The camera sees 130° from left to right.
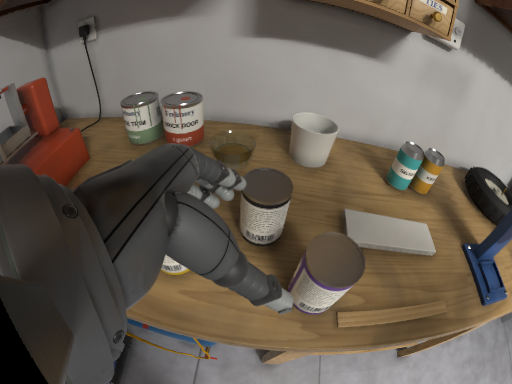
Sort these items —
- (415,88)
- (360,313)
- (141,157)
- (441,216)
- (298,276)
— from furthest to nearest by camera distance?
(415,88), (441,216), (360,313), (298,276), (141,157)

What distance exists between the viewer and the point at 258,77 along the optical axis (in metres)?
0.585

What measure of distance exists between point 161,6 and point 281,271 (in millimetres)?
722

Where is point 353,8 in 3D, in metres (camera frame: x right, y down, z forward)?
(0.232, -0.436, 0.377)

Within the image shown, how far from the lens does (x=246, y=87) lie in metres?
0.609

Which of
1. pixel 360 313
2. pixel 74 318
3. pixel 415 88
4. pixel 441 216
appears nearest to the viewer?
pixel 74 318

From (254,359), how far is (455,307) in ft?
3.148

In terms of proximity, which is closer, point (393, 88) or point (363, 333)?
point (363, 333)

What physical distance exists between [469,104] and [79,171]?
1.234 meters

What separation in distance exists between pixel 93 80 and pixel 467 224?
130.5 centimetres

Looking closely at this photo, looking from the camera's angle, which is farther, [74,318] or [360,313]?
[360,313]

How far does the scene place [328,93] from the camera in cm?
58.9

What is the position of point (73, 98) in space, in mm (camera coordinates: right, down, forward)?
(-741, -380, 652)

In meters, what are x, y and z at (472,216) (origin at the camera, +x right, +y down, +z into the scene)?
(0.665, 0.075, 0.466)

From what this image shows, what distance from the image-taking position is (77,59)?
1.772 ft

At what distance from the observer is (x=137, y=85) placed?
62.1 cm

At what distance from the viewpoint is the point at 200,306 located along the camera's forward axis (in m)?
0.290

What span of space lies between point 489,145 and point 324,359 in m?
1.268

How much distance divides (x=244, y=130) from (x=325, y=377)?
119.9cm

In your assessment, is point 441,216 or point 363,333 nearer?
point 363,333

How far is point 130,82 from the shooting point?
61.4cm

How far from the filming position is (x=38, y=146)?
0.387 meters

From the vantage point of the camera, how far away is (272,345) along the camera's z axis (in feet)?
0.843
